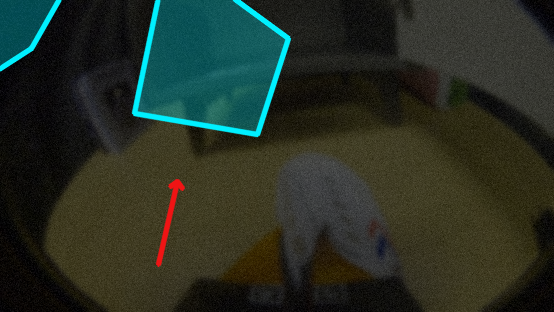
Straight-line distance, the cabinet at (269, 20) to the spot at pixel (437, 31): 0.409 meters.
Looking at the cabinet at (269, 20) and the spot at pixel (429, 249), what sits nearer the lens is the spot at pixel (429, 249).
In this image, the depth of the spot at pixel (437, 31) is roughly 0.107 meters.
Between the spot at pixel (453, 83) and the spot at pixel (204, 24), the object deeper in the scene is the spot at pixel (204, 24).
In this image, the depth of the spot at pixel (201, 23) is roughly 0.342 meters.
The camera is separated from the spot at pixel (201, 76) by 0.253 meters.
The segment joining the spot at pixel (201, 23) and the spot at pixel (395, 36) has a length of 0.413 meters.
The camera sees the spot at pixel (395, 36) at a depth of 0.190 meters.
